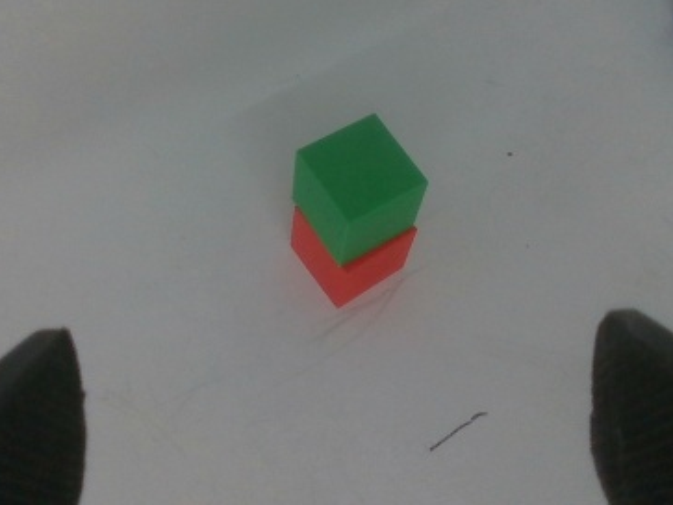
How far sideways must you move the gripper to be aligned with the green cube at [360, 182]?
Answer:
In the left-right direction, the green cube at [360, 182] is displaced from the claw by 2 centimeters right.
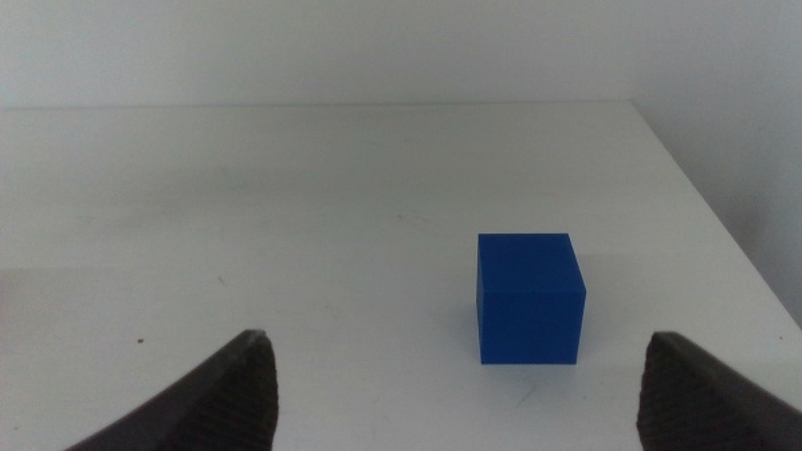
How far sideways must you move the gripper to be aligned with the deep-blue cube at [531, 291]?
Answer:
In the left-right direction, the deep-blue cube at [531, 291] is displaced from the claw by 4 centimeters right.
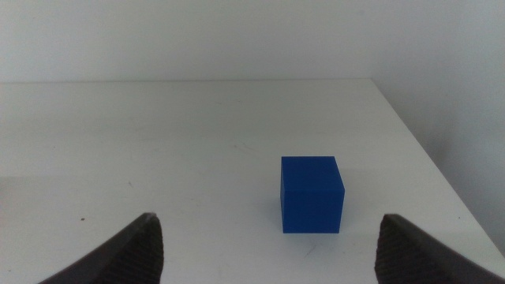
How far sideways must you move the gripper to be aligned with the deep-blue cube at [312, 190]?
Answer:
In the left-right direction, the deep-blue cube at [312, 190] is displaced from the claw by 4 centimeters right.
